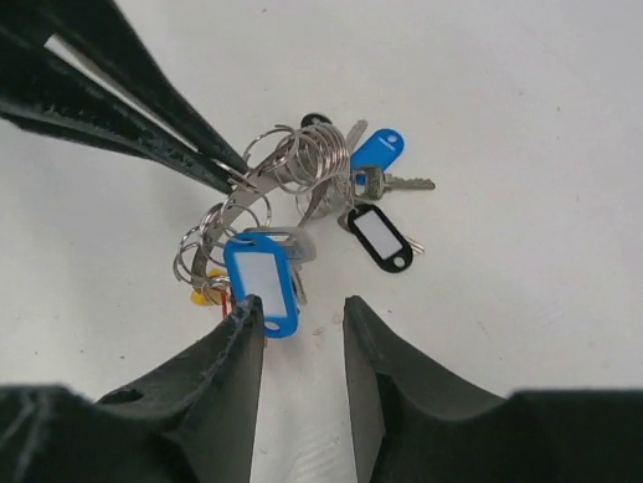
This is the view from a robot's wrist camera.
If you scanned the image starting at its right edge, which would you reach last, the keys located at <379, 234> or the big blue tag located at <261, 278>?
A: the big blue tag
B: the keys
A
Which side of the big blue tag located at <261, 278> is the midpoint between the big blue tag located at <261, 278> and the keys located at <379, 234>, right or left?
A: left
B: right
B
